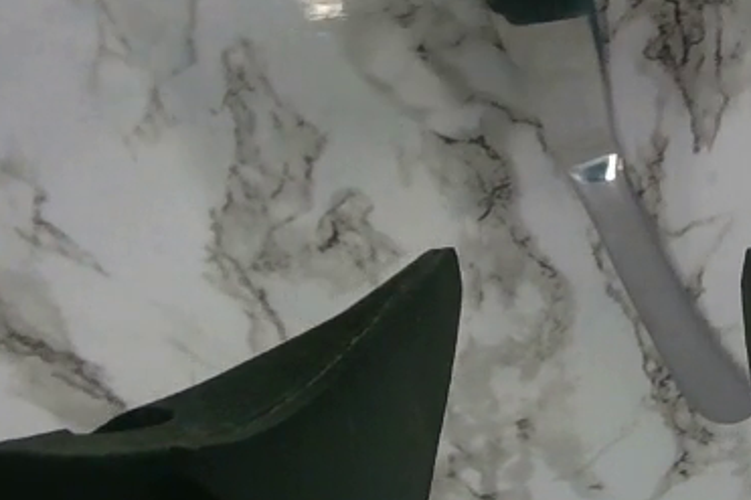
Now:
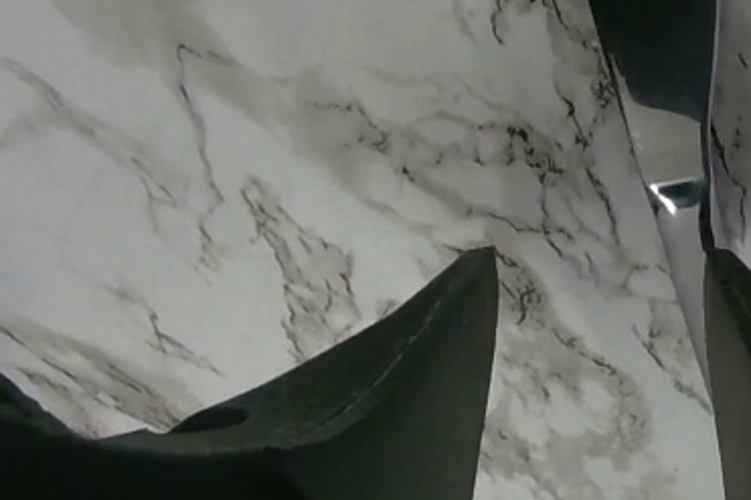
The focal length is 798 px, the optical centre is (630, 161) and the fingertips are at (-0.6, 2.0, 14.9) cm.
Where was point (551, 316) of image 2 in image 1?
[514, 214]
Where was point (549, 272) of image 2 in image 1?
[528, 167]
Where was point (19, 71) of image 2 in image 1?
out of view
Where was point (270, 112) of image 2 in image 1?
out of view
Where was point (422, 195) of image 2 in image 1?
[428, 76]
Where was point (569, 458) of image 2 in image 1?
[479, 369]
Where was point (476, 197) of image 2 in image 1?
[483, 84]
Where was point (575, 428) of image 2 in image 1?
[496, 335]
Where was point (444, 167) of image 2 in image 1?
[462, 48]
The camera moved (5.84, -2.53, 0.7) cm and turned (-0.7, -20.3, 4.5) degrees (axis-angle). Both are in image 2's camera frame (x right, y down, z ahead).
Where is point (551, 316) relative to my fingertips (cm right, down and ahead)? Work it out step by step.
Same point in image 1: (514, 214)
Lens distortion: small
Without the rotation = (514, 214) rotated by (0.7, 20.3, -4.5) degrees = (804, 202)
Parallax in x = 804 - 551 = 253 px
Pixels from centre = 804 - 630 = 174 px
Depth = (focal length × move right - pixels from centre × move ahead) / parallax = (798 × 5.84 - 174 × 0.7) / 253 = (4660.32 - 121.8) / 253 = 4538.52 / 253 = 17.9 cm
Right of the camera = (x - centre x) × depth / focal length = (551 - 630) × 17.9 / 798 = -1.8 cm
Down from the camera = (y - centre y) × depth / focal length = (316 - 161) × 17.9 / 798 = 3.5 cm
From the fingertips = (right, down, depth) - fingertips = (-1.8, 3.5, 17.9) - (-0.6, 2.0, 14.9) = (-1.2, 1.5, 3.0) cm
Between the fingers? no
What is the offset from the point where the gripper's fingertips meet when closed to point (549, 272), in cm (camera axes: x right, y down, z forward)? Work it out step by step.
Same point in image 1: (528, 167)
Lens distortion: small
Without the rotation = (528, 167) rotated by (0.7, 20.3, -4.5) degrees = (815, 154)
Parallax in x = 815 - 549 = 266 px
Pixels from centre = 815 - 630 = 185 px
Depth = (focal length × move right - pixels from centre × move ahead) / parallax = (798 × 5.84 - 185 × 0.7) / 266 = (4660.32 - 129.5) / 266 = 4530.82 / 266 = 17.0 cm
Right of the camera = (x - centre x) × depth / focal length = (549 - 630) × 17.0 / 798 = -1.7 cm
Down from the camera = (y - centre y) × depth / focal length = (272 - 161) × 17.0 / 798 = 2.4 cm
From the fingertips = (right, down, depth) - fingertips = (-1.7, 2.4, 17.0) - (-0.6, 2.0, 14.9) = (-1.1, 0.4, 2.1) cm
Between the fingers? no
